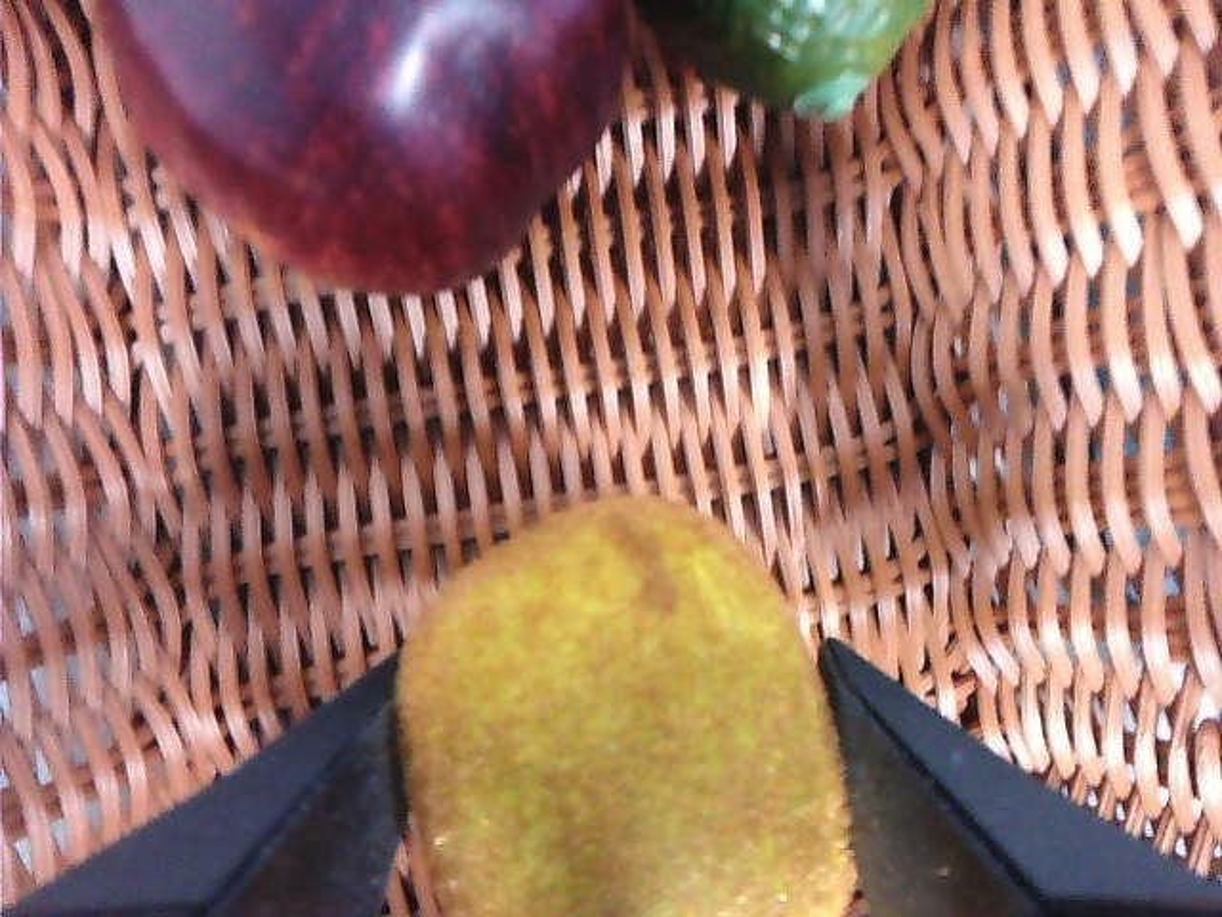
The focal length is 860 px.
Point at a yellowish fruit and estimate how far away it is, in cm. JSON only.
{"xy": [619, 707], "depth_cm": 9.7}
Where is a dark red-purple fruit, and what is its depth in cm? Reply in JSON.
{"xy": [361, 134], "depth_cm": 9.4}
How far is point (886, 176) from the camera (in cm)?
14.5
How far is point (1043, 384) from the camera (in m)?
0.125
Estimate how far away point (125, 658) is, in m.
0.137
